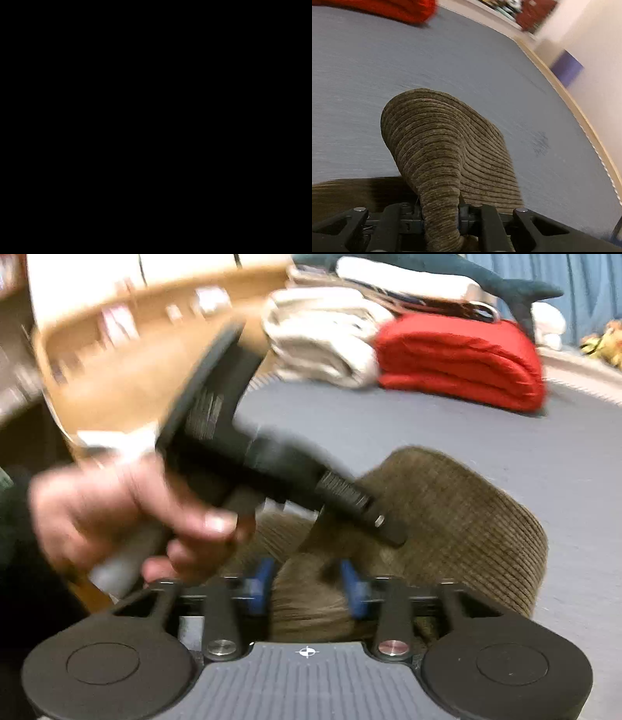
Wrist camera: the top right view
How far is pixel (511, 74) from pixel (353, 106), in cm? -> about 79.7 cm
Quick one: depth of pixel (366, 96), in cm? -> about 41.7 cm
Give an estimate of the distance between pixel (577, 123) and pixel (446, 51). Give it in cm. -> about 84.7 cm
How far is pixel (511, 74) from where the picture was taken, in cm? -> about 100.4 cm
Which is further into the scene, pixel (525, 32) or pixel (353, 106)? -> pixel (525, 32)
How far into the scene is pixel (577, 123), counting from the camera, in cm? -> about 112.9 cm
